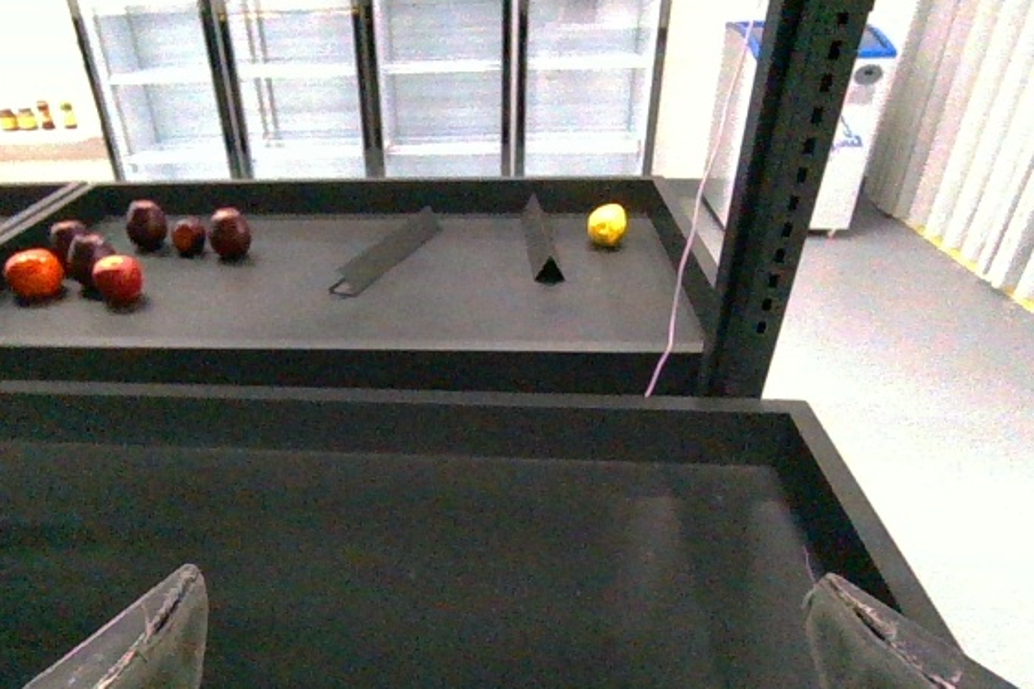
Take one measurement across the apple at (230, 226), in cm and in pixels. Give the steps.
Physical size ≈ 9.4 cm
Edges: (230, 208), (230, 259)
Apparent size = 259 − 208 = 51 px
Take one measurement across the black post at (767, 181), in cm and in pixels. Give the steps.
Physical size ≈ 7.2 cm
Edges: (738, 173), (816, 196)
Apparent size = √((816 − 738)² + (196 − 173)²) = 81 px
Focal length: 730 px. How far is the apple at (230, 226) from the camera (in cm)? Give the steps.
Depth = focal length × physical size / apparent size = 730 × 9.4 / 51 = 134.5 cm
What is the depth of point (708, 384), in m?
0.821
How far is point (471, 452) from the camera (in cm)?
82.6
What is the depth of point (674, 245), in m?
1.268
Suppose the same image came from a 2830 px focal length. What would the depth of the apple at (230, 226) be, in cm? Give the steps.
Depth = focal length × physical size / apparent size = 2830 × 9.4 / 51 = 521.6 cm
